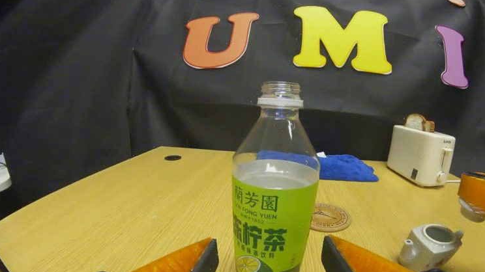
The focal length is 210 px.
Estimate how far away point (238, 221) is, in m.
0.131
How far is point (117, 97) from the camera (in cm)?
59.5
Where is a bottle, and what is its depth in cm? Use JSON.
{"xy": [274, 158], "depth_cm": 11.6}
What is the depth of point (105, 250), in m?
0.177
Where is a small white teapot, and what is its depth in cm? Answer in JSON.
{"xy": [427, 236], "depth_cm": 15.5}
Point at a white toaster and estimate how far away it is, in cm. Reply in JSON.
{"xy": [419, 159], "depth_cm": 43.1}
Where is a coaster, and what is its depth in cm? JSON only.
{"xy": [329, 218], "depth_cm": 30.4}
